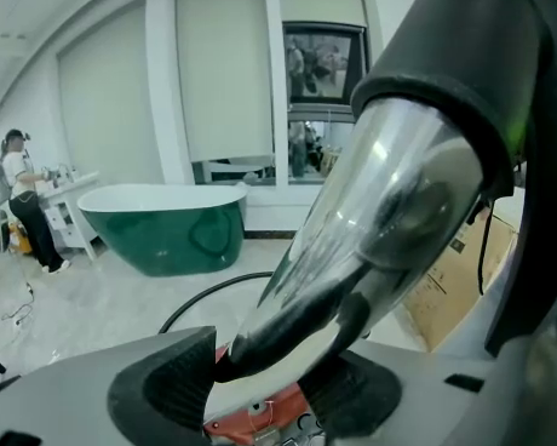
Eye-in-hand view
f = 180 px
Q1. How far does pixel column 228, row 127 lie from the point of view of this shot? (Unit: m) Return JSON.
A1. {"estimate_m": 1.445}

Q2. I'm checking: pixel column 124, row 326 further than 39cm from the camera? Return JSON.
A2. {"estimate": true}

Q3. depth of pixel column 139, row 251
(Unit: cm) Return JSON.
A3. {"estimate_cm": 97.7}

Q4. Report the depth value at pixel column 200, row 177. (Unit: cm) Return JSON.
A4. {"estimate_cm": 187.1}

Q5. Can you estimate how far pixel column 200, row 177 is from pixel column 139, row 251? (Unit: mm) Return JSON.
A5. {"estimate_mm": 1127}

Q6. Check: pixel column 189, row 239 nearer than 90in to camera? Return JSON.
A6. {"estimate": true}

